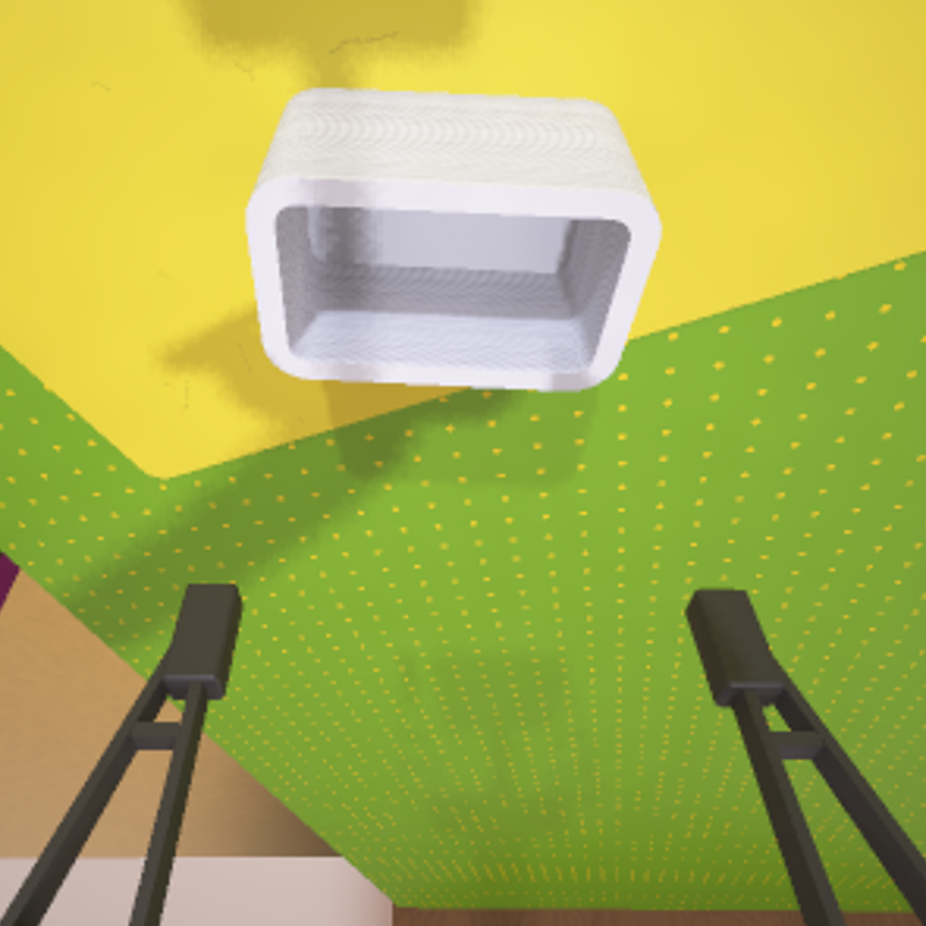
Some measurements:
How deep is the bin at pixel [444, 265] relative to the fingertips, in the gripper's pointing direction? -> Roughly 14.7 cm ahead of the tips.
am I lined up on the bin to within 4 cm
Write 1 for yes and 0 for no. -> 1
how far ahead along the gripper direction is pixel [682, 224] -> Around 14.7 cm to go.
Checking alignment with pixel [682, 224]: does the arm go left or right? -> Right, as far as I can tell.
